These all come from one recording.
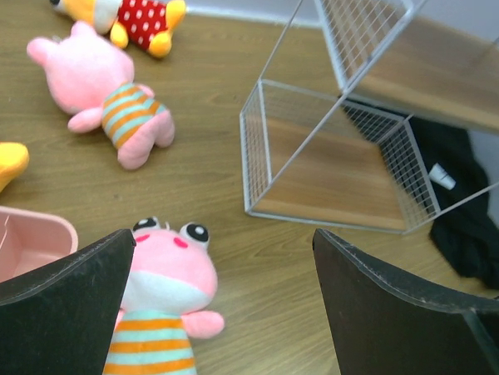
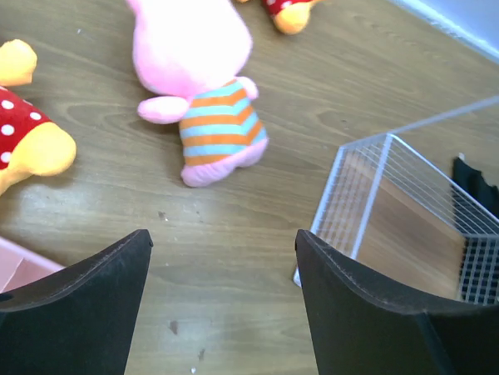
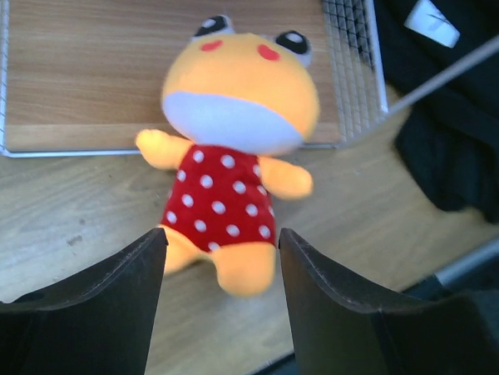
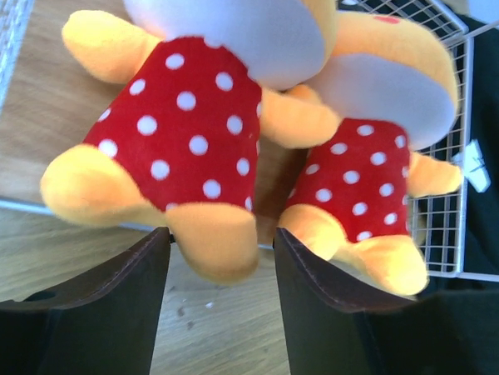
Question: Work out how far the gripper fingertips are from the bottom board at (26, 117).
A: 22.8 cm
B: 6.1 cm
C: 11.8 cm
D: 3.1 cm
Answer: C

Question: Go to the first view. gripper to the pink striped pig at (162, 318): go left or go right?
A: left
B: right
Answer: A

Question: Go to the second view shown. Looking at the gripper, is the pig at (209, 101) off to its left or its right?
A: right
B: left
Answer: B

